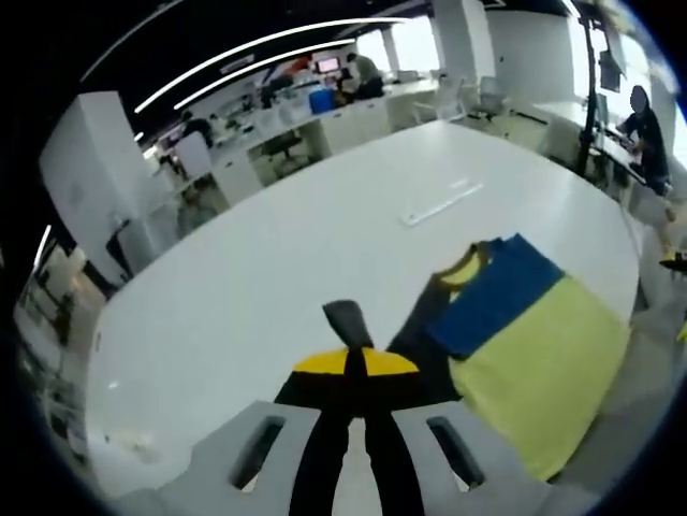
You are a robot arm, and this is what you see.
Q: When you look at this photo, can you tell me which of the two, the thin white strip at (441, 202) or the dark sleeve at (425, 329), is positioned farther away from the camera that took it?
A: The thin white strip.
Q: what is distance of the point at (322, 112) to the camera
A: Around 2.046 m.
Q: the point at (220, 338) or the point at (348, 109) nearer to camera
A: The point at (220, 338).
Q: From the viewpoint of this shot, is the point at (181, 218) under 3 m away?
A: Yes.
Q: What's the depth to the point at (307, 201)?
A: Around 0.733 m.
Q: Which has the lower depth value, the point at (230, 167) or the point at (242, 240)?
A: The point at (242, 240).
